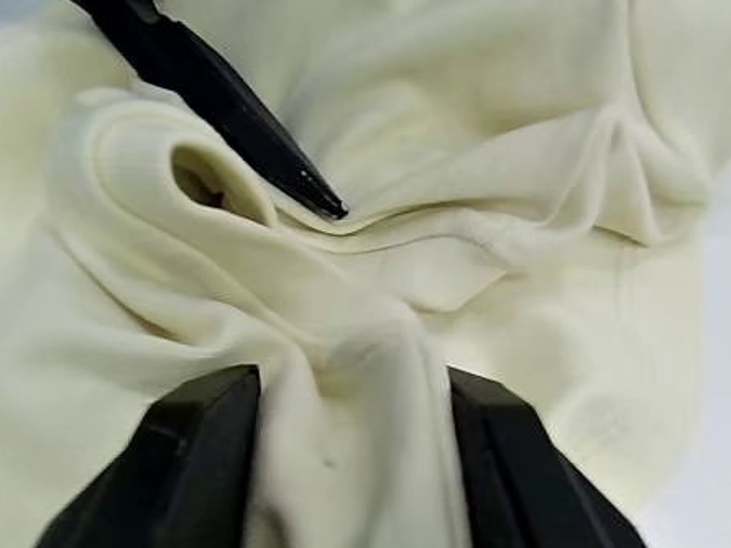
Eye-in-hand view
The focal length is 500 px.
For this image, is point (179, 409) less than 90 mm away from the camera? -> Yep
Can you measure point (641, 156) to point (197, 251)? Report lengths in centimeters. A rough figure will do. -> Somewhere around 11 cm.
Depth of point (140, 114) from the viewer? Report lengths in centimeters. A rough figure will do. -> Roughly 11 cm from the viewpoint.
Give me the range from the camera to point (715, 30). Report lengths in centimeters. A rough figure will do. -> It's about 14 cm away.
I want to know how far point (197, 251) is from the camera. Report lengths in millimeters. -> The depth is 102 mm.
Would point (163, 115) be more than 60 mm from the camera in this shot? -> Yep
